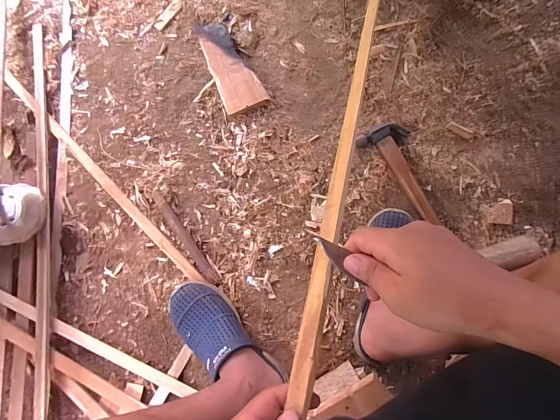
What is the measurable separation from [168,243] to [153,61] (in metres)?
0.376

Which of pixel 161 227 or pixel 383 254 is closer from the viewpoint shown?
pixel 383 254

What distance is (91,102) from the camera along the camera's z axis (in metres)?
0.656

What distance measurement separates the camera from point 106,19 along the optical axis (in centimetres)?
67.5

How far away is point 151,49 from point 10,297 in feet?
1.825

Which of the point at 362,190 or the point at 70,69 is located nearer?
the point at 362,190

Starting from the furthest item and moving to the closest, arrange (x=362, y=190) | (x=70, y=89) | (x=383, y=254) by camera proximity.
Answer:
(x=70, y=89) → (x=362, y=190) → (x=383, y=254)

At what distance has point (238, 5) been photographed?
2.140 feet

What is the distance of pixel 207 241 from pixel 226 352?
0.207 m

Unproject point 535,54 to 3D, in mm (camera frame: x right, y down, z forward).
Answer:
(489, -297, 610)

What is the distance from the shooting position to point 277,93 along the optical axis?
0.639m

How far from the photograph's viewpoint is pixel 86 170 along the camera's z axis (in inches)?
25.00

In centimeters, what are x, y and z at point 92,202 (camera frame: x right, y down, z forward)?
(-37.3, -1.5, 63.3)

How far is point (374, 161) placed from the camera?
1.976 ft

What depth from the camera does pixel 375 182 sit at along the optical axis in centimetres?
59.1

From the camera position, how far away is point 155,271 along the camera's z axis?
60.8 cm

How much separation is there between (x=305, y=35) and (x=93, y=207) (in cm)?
54.7

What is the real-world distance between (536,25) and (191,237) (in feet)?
2.578

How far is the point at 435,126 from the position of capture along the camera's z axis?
602 mm

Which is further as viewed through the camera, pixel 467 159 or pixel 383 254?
pixel 467 159

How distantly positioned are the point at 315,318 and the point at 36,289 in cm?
58.8

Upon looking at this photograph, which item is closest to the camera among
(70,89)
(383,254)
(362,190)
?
(383,254)

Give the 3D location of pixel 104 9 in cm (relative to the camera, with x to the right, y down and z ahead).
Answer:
(-37.5, -42.7, 67.9)
